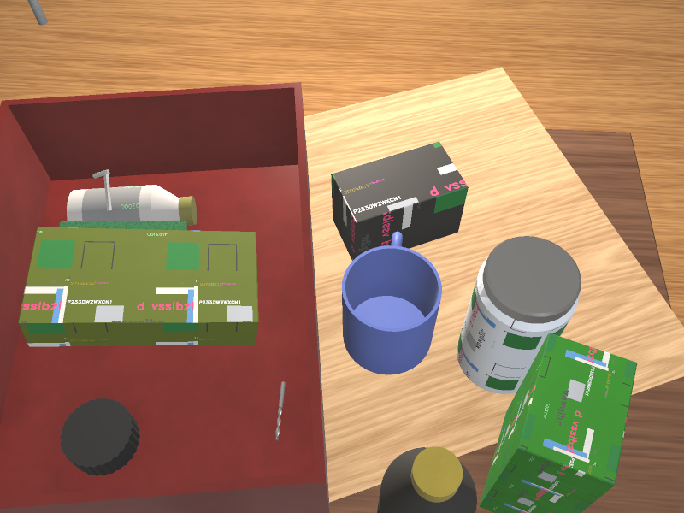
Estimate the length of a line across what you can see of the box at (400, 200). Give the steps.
True span ≈ 14.0 cm
Edges: (334, 221), (464, 182)
Span in pixels = sqrt((464 - 334)^2 + (221 - 182)^2) = 136 px
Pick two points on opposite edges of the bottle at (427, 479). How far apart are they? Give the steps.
True span ≈ 5.9 cm
Edges: (382, 479), (472, 479)
Span in pixels = 472 - 382 = 90 px
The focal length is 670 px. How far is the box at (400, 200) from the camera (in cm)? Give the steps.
Depth = focal length * true span / span in pixels = 670 * 14.0 / 136 = 69.0 cm
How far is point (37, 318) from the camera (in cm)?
50.7
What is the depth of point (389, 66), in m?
1.893
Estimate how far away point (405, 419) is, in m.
0.611
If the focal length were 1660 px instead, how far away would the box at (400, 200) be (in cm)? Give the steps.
Depth = focal length * true span / span in pixels = 1660 * 14.0 / 136 = 170.9 cm
